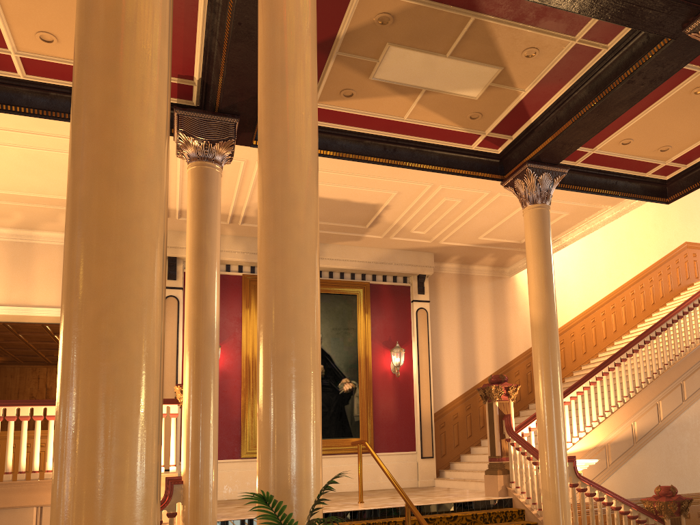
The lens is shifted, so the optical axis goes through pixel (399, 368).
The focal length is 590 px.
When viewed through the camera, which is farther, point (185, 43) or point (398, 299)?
point (398, 299)

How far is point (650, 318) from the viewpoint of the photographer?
14.8m

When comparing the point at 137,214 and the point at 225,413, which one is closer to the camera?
the point at 137,214

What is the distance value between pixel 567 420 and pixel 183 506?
19.0 ft

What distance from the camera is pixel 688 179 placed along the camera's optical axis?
8.91 meters

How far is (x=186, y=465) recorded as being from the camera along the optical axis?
5920mm

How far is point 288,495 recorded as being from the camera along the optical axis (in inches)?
120

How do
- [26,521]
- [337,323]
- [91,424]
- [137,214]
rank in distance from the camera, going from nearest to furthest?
1. [91,424]
2. [137,214]
3. [26,521]
4. [337,323]

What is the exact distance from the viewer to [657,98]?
698 centimetres

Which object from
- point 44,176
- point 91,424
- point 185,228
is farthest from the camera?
point 185,228

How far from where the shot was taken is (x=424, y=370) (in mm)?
12229

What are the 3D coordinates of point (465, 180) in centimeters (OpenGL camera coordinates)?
(102, 289, -915)

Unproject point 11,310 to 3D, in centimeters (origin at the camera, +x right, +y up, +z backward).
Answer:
(-649, 98, -1001)

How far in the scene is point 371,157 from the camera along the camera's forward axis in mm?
7576

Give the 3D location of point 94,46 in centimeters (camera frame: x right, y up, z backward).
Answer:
(-116, 121, -224)

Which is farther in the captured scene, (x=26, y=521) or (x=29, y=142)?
(x=29, y=142)

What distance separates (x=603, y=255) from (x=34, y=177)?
12.1 meters

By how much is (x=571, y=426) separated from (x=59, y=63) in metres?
8.81

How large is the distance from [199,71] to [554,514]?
643 cm

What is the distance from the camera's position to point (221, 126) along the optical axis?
6354mm

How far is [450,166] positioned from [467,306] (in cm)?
548

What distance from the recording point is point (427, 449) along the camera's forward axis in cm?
1200

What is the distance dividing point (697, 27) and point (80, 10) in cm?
512
